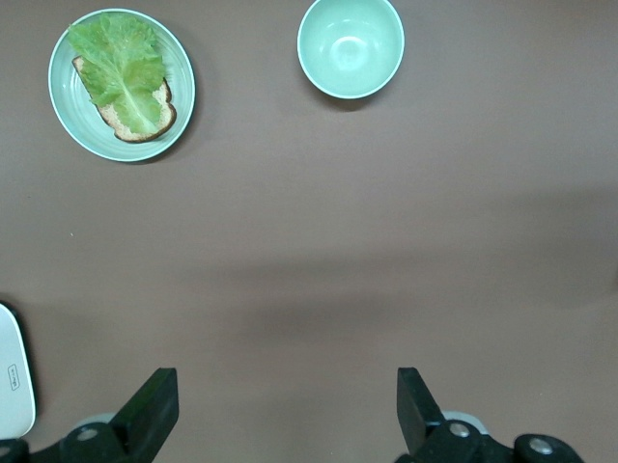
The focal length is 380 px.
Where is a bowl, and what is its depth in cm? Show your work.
Position in the image: (351, 39)
Edges: (297, 49), (403, 49)
Size in the image = 403 − 297 = 106 px
Actual size ≈ 13.5 cm
Distance = focal length × actual size / size in the image = 380 × 13.5 / 106 = 48.4 cm
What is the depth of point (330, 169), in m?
0.54
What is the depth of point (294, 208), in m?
0.55
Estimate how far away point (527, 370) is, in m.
0.59
